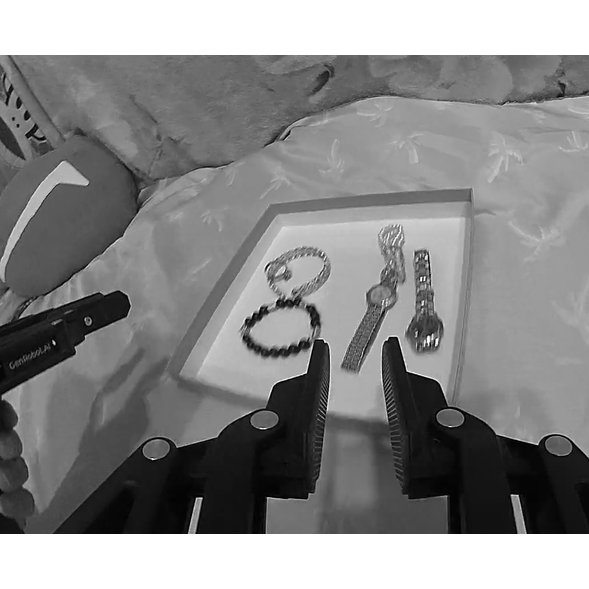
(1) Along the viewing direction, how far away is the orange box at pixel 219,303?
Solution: It's about 0.312 m away.
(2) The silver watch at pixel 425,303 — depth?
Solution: Looks like 0.239 m.
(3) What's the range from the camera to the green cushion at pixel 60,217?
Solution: The depth is 0.539 m.
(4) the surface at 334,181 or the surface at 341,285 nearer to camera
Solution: The surface at 341,285, I think.
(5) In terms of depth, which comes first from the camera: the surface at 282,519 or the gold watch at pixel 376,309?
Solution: The surface at 282,519 is nearer the lens.
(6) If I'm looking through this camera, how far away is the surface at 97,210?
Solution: It's about 0.561 m away.
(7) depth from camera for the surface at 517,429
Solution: It's 0.159 m away.
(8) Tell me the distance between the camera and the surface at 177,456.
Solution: I'd say 0.073 m.
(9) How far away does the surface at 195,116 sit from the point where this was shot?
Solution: 0.477 m.
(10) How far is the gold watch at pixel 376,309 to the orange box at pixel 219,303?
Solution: It comes to 0.138 m.
